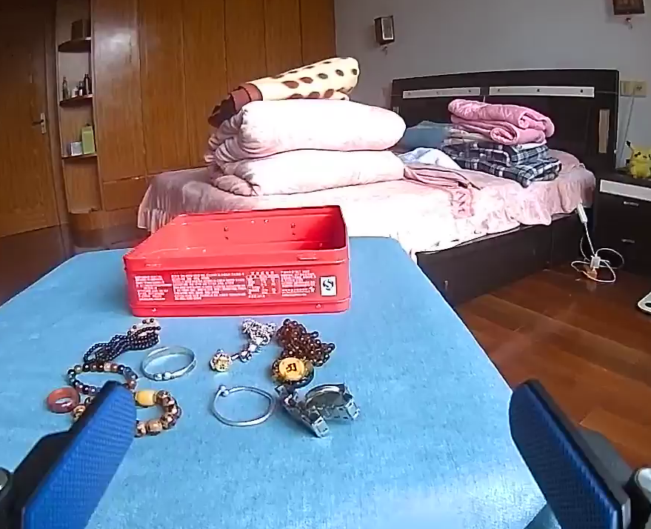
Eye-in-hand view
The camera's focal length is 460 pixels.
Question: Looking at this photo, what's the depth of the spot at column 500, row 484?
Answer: Around 231 millimeters

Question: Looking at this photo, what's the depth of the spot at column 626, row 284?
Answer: Around 1780 millimeters

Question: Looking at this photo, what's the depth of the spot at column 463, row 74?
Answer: Around 2930 millimeters

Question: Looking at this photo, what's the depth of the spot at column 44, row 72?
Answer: Around 3206 millimeters

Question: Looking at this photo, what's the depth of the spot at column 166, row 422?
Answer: Around 288 millimeters

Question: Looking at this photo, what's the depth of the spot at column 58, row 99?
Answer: Around 3175 millimeters

